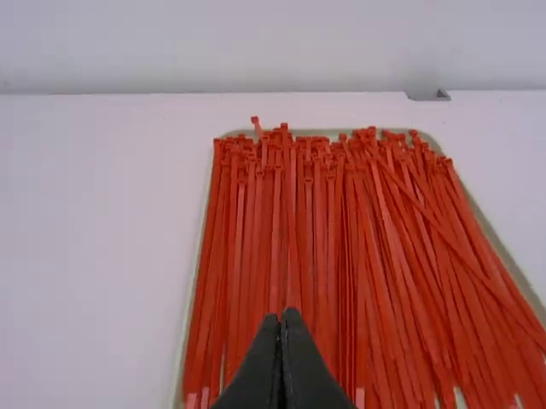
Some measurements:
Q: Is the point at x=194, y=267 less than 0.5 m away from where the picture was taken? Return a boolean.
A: True
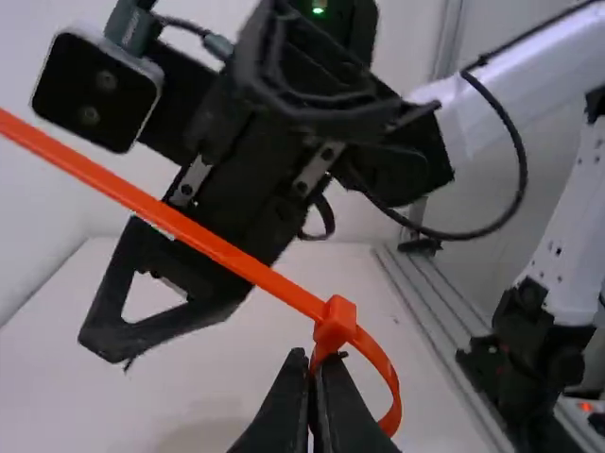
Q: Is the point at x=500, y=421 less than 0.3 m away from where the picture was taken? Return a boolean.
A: False
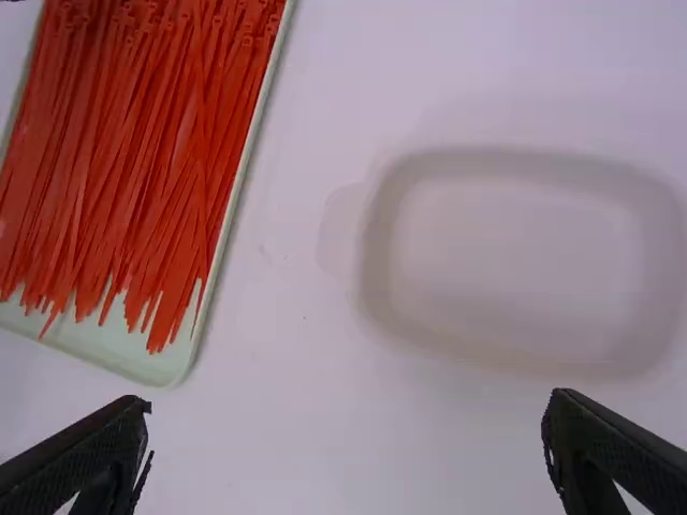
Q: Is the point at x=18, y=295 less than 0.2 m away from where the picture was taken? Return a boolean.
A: False
